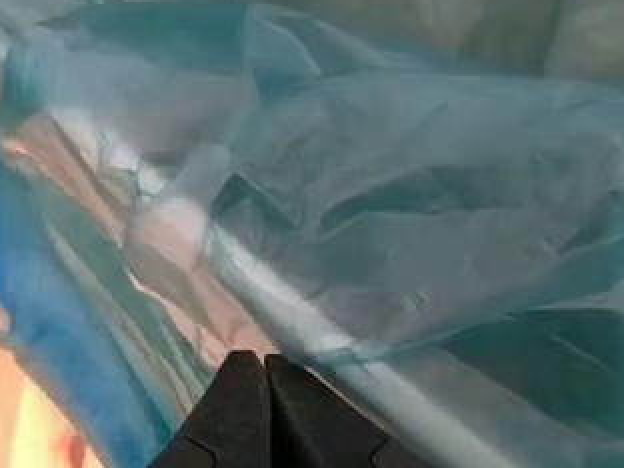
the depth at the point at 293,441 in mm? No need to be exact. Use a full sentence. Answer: The depth of the point at 293,441 is 78 mm.
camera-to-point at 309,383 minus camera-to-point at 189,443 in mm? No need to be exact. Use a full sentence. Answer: The point at 309,383 is more remote from the camera than the point at 189,443 by 22 mm.
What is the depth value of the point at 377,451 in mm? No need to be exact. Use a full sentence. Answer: The distance between the camera and the point at 377,451 comes out to 71 mm.
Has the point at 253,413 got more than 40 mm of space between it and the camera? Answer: yes
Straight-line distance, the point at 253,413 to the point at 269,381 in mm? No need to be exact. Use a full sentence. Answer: The segment joining the point at 253,413 and the point at 269,381 has a length of 13 mm.
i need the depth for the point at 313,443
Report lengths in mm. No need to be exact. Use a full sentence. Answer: The estimated depth of the point at 313,443 from the camera is 73 mm.
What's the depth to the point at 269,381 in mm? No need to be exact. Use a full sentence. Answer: Looking through the camera, the point at 269,381 is about 92 mm away.
